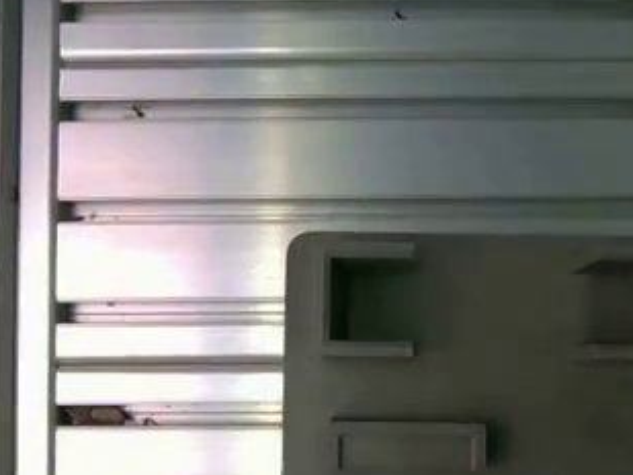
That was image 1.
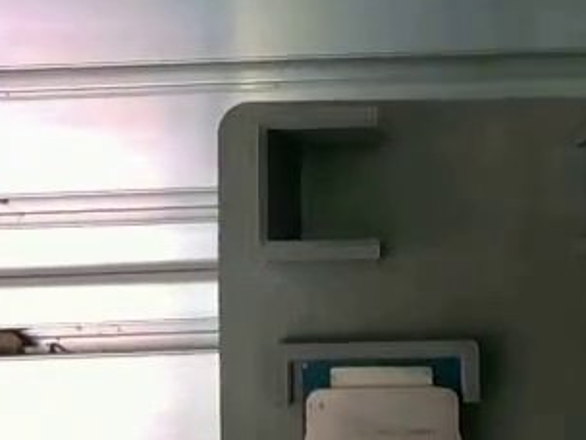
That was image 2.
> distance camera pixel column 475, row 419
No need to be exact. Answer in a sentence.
The depth is 22 centimeters.
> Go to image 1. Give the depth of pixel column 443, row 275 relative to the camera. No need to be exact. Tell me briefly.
About 31 centimeters from the camera.
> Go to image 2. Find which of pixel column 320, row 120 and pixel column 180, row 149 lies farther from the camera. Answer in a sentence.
Pixel column 180, row 149 is deeper.
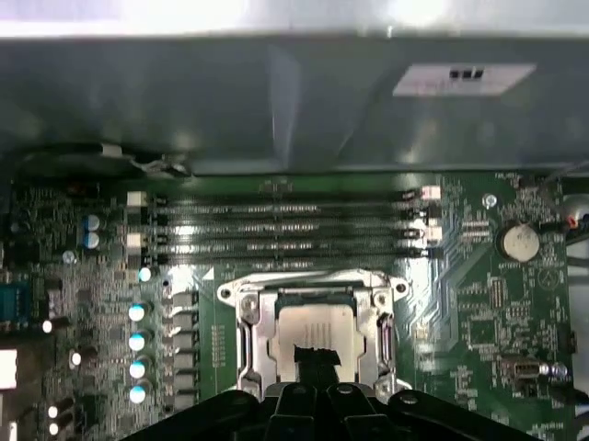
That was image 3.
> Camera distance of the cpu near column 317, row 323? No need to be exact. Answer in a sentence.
I'd estimate 19 centimeters.
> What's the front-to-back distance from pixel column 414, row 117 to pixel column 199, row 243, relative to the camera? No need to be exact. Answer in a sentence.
Depth difference is 8 centimeters.
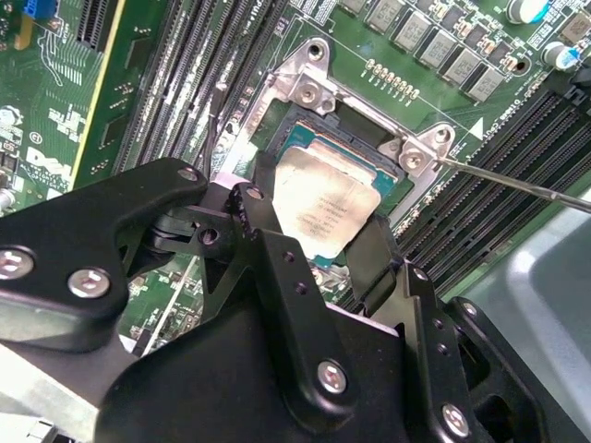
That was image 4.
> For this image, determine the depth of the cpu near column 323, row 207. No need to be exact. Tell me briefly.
About 14 centimeters.
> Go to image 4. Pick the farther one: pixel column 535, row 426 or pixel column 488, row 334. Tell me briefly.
pixel column 488, row 334
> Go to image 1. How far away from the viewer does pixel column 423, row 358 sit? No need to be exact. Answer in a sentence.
It's 30 centimeters away.
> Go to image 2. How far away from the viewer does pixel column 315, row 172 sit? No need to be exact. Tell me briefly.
Close to 23 centimeters.
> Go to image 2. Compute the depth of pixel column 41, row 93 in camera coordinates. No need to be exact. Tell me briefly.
About 25 centimeters.
